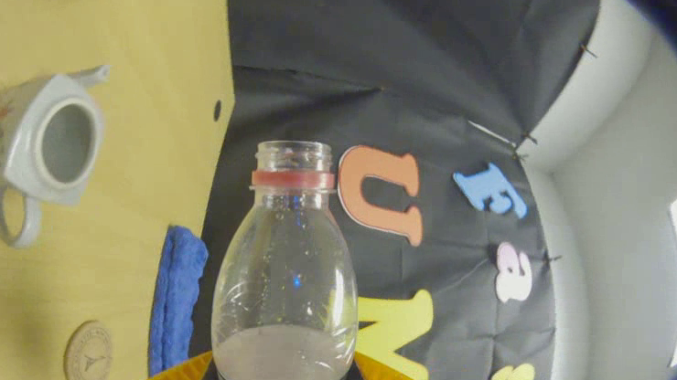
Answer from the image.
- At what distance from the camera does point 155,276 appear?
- The estimated depth of point 155,276 from the camera is 411 millimeters.
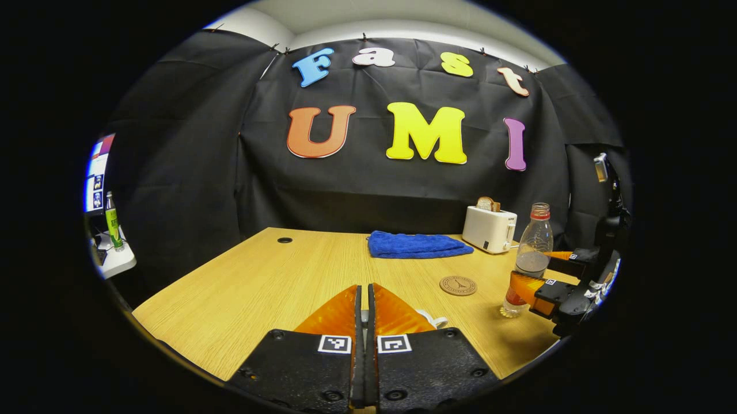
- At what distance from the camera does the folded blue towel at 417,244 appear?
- The estimated depth of the folded blue towel at 417,244 from the camera is 547 millimeters.
